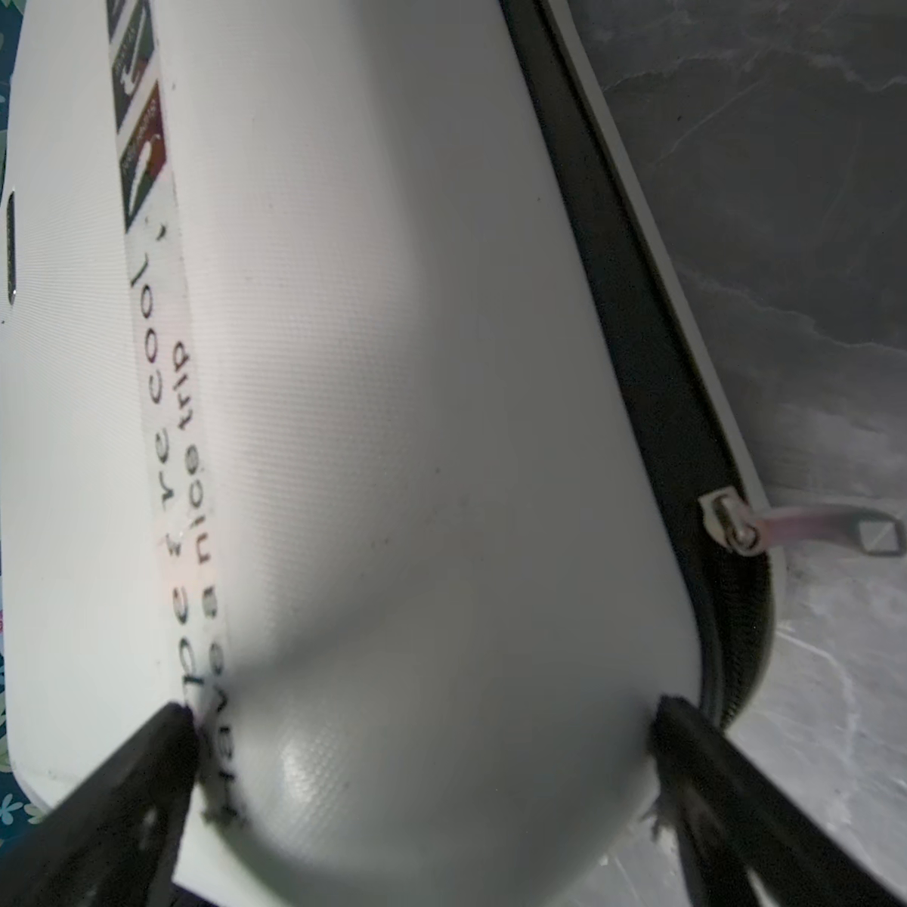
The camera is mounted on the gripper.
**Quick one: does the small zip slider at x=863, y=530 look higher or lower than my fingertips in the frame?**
Higher

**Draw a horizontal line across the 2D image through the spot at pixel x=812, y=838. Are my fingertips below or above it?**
Above

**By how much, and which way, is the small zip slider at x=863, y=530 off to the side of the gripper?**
Right by 15.9 cm

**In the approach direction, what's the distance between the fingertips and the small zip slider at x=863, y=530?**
8.3 cm

